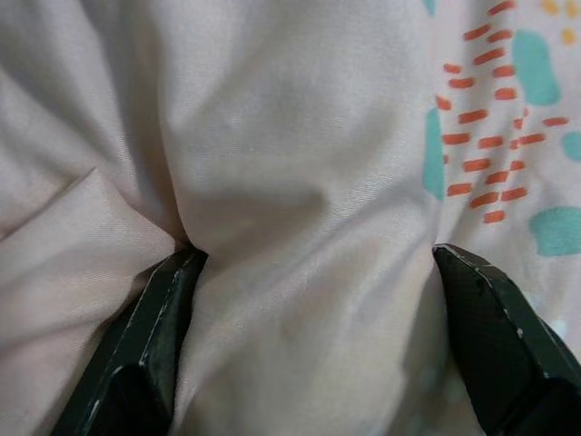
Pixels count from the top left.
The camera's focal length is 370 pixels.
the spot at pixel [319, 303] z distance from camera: 0.074 metres
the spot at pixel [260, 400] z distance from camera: 0.070 metres
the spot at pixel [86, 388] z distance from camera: 0.061 metres
